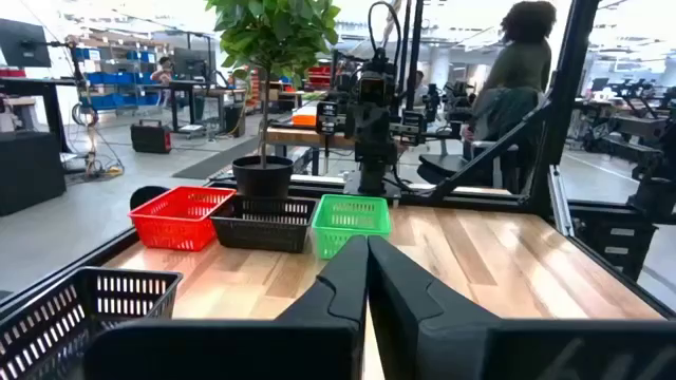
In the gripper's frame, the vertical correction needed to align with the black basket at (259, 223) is 6.6 in down.
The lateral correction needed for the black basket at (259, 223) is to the left.
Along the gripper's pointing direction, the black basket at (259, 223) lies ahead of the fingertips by 15.0 in.
